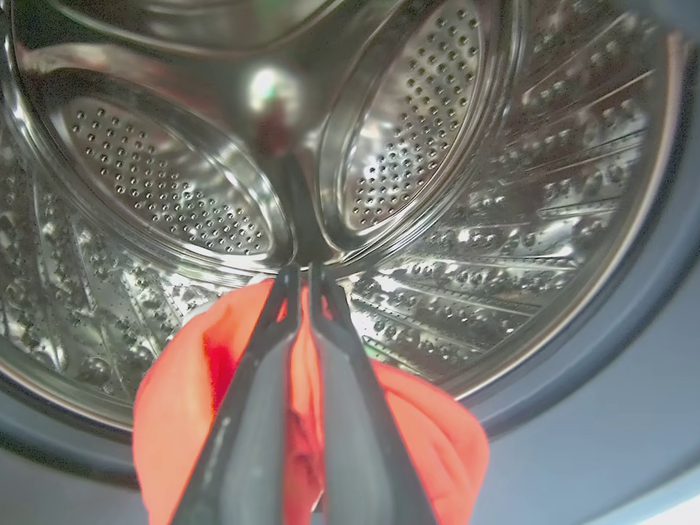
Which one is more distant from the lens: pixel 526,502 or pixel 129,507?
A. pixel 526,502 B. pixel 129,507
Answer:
A. pixel 526,502
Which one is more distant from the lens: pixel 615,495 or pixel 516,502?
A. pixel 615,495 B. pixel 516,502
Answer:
B. pixel 516,502
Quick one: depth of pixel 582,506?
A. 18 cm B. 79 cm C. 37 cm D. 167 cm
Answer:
A. 18 cm
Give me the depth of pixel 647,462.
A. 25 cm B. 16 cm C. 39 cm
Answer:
B. 16 cm
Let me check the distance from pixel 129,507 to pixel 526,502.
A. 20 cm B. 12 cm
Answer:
A. 20 cm
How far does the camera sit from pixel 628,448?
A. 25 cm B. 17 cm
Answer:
B. 17 cm
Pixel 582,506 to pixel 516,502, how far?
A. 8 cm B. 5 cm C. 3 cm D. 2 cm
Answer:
C. 3 cm
